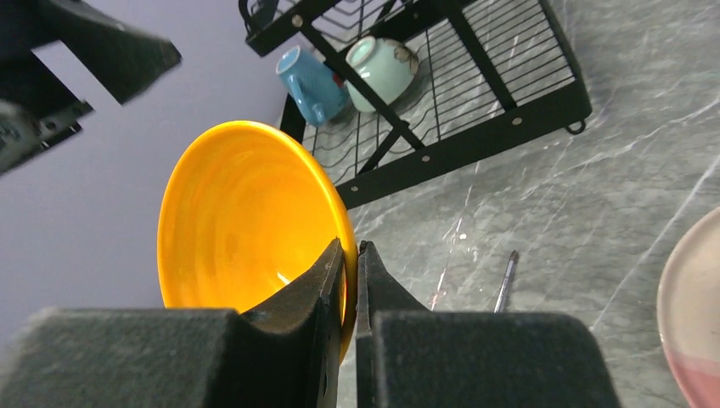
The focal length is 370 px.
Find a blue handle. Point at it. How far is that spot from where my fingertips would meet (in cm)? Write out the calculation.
Where the fingertips would meet: at (352, 249), depth ≈ 14.9 cm
Blue handle: at (313, 110), depth ≈ 56.7 cm
Forward = object depth - fingertip depth = 56.7 - 14.9 = 41.8 cm
Right of the fingertips ≈ -7.6 cm
Down from the fingertips ≈ -16.0 cm
Total distance = √(forward² + right² + down²) = √(41.8² + (-7.6)² + (-16.0)²) = 45.4 cm
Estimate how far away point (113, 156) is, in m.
0.643
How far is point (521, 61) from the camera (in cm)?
44.3
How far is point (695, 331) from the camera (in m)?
0.232
